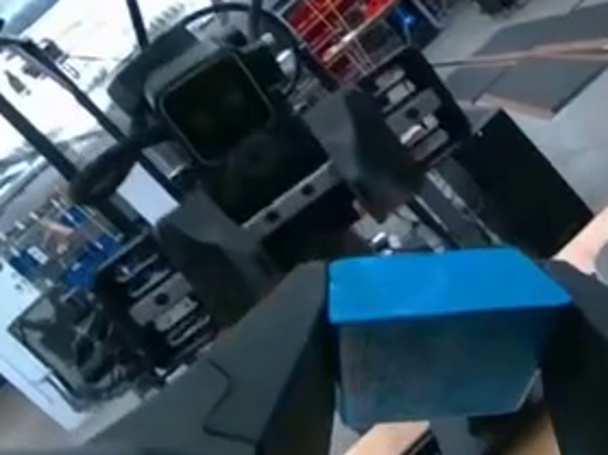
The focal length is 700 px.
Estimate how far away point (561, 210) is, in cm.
242.1
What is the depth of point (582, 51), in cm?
396.9
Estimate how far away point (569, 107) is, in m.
3.465
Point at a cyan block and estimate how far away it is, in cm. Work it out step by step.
Position in the image: (443, 316)
Endpoints: (336, 345), (555, 323)
Size in pixels = √((555 − 336)² + (345 − 323)²) = 220 px
Real size ≈ 2.8 cm
Distance from the camera = focal length × real size / size in pixels = 700 × 2.8 / 220 = 8.9 cm
